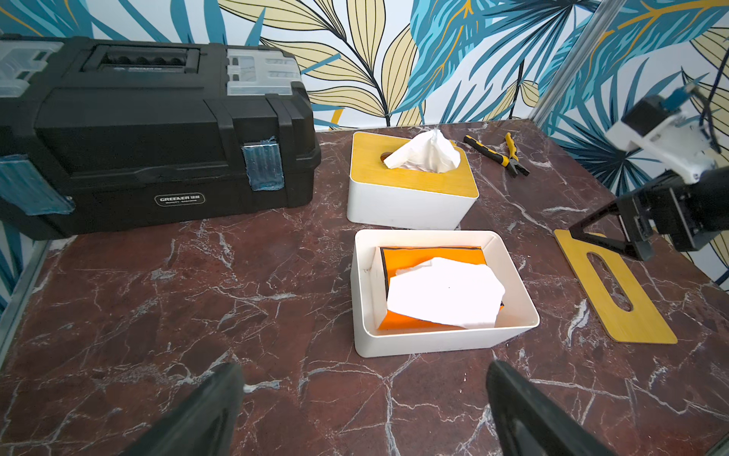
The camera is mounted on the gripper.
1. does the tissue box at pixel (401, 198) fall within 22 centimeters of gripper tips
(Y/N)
N
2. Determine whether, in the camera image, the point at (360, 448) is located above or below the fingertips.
below
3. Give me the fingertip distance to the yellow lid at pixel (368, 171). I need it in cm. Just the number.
33.6
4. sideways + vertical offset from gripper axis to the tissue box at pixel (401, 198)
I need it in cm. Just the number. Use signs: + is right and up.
(6.0, -5.9)
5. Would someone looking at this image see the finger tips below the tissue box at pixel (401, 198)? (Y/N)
Y
